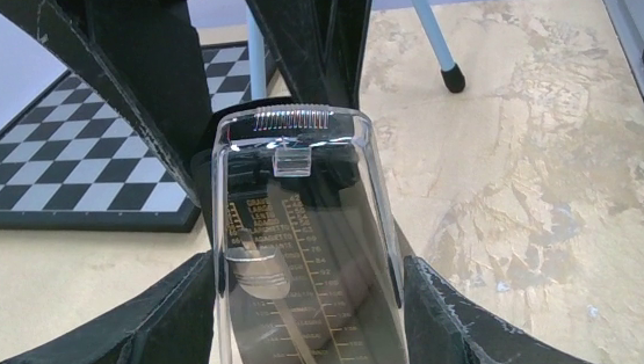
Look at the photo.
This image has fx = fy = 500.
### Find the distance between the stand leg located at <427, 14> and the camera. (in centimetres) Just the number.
45.7

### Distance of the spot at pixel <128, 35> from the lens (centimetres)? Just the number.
15.3

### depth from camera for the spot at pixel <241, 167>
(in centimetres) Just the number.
12.5

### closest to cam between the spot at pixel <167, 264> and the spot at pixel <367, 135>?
spot at pixel <367, 135>

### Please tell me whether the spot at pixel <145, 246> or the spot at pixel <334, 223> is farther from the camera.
spot at pixel <145, 246>

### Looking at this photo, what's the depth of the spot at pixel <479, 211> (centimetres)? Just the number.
37.2

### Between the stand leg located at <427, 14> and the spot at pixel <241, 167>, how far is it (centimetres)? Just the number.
38.3

